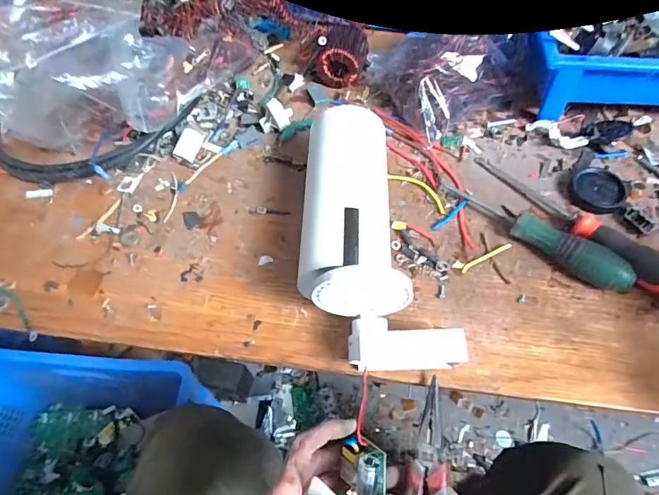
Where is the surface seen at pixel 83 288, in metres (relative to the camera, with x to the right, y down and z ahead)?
(-0.237, 0.039, 0.417)

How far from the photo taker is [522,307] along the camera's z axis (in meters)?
0.398

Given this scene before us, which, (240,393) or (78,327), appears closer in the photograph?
(78,327)

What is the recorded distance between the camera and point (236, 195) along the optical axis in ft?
1.547

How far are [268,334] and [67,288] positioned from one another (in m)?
0.203

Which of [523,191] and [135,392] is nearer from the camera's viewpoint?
[523,191]

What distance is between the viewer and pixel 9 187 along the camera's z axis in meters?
0.479

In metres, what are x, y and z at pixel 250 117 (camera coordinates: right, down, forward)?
(-0.096, -0.158, 0.524)

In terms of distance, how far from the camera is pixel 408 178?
474 mm

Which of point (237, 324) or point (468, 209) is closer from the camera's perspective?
point (237, 324)

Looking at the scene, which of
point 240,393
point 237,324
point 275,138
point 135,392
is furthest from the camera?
point 240,393

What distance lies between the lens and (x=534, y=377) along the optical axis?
366 millimetres

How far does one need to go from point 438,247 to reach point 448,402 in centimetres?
74.2

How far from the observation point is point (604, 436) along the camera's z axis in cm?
100.4

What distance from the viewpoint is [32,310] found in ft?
1.332

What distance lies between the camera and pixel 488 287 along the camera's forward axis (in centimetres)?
40.8

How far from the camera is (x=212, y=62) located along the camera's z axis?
514mm

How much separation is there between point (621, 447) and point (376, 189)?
1.011 m

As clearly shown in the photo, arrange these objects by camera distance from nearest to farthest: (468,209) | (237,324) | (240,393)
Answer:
(237,324)
(468,209)
(240,393)

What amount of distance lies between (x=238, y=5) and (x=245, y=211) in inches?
13.45

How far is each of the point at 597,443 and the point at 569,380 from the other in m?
0.832

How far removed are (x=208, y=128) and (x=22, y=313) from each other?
274mm

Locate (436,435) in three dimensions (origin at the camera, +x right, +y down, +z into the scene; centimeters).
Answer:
(8.2, 14.4, 33.1)
